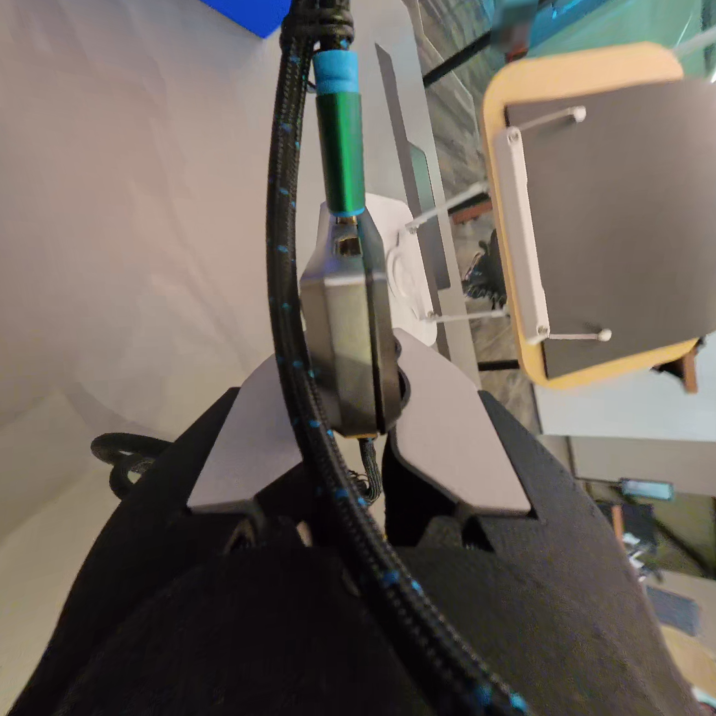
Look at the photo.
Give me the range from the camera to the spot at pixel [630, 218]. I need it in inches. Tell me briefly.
The spot at pixel [630, 218] appears at a camera distance of 13.4 inches.

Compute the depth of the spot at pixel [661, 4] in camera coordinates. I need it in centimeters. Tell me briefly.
Measured from the camera, the spot at pixel [661, 4] is 345.8 centimeters away.

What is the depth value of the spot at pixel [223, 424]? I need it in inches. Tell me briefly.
The range from the camera to the spot at pixel [223, 424] is 3.2 inches.

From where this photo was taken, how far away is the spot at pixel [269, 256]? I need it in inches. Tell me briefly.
In this image, the depth of the spot at pixel [269, 256] is roughly 2.8 inches.

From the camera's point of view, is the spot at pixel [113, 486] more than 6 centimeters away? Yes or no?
yes

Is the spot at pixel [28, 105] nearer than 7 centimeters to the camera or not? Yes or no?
no

